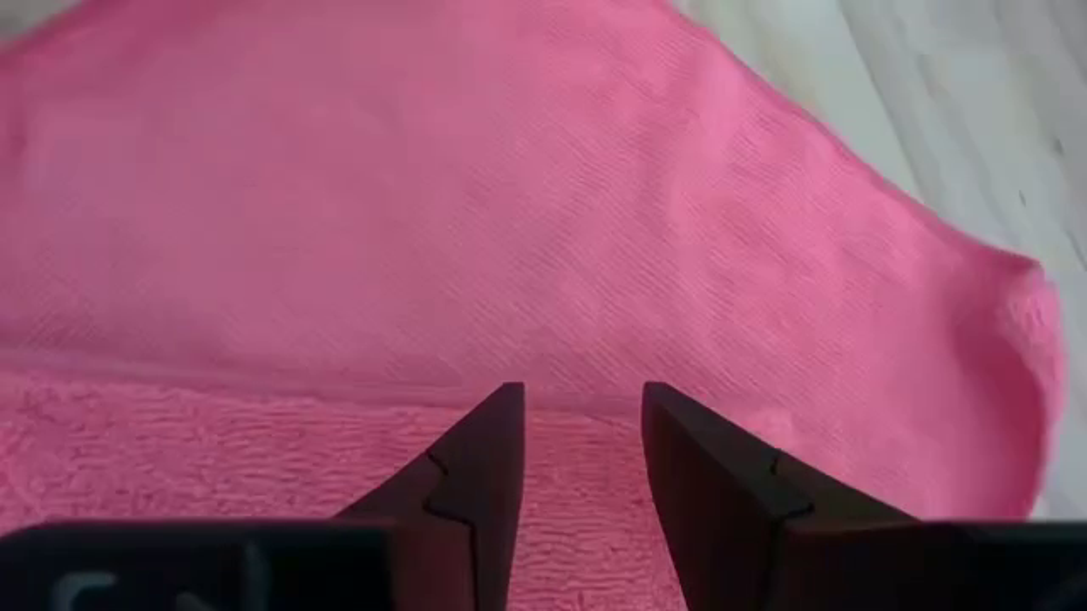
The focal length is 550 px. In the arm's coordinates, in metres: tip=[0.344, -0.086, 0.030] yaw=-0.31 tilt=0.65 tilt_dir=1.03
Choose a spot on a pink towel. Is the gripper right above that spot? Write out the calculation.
Pink towel: at (367, 206)
Spot straight below the gripper: (557, 416)
Offset right in the picture: about -0.052 m
Offset up in the picture: about 0.056 m
Picture right, in the arm's axes = (cos(yaw), sin(yaw)) = (cos(-0.31), sin(-0.31)) = (0.952, -0.305)
Picture up, in the arm's axes = (-sin(yaw), cos(yaw)) = (0.305, 0.952)
Move = offset right * picture right + offset up * picture up = -0.052 * (0.952, -0.305) + 0.056 * (0.305, 0.952) = (-0.032, 0.069) m
New position = tip + move = (0.344, -0.086) + (-0.032, 0.069) = (0.312, -0.017) m
Length of the move = sqrt((-0.032)^2 + 0.069^2) = 0.076 m
Lined up (within 0.02 m)? 0.076 >= 0.02, so no
